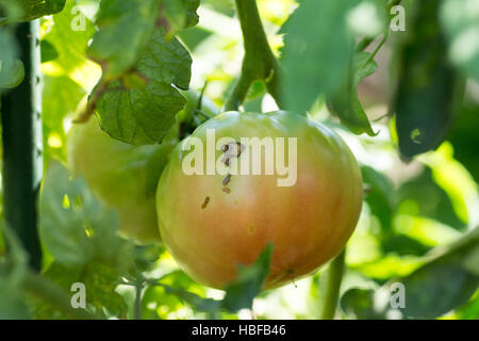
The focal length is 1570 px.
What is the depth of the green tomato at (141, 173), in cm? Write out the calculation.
Opposite edges: (189, 90), (123, 236)
True span ~ 7.1 cm
Span in the image = sqrt((189 - 123)**2 + (236 - 90)**2) = 160 px
Distance from the camera = focal length * true span / span in the image = 1570 * 7.1 / 160 = 69.7 cm
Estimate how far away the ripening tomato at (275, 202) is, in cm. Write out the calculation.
Opposite edges: (156, 200), (362, 200)
True span ~ 8.2 cm
Span in the image = 362 - 156 = 206 px
Distance from the camera = focal length * true span / span in the image = 1570 * 8.2 / 206 = 62.5 cm
